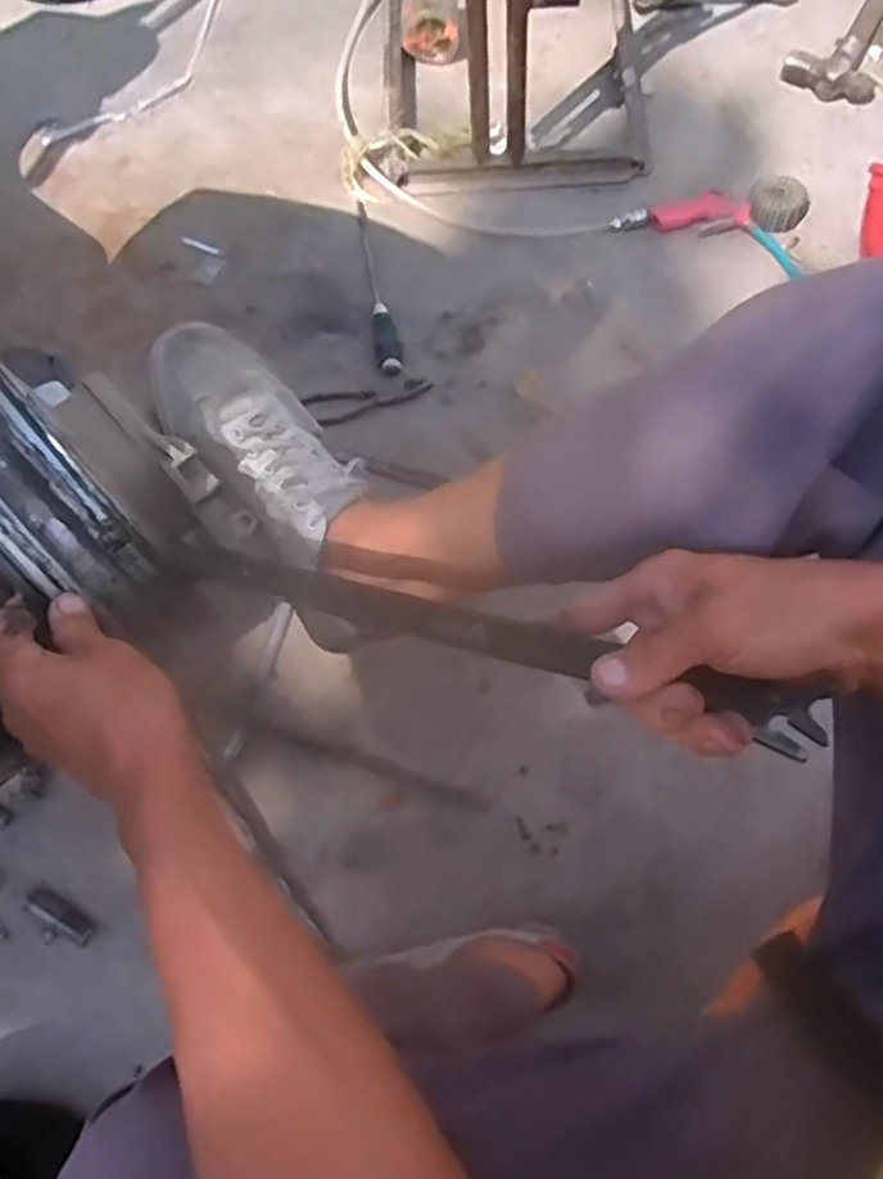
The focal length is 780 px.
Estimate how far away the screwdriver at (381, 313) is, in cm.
104.0
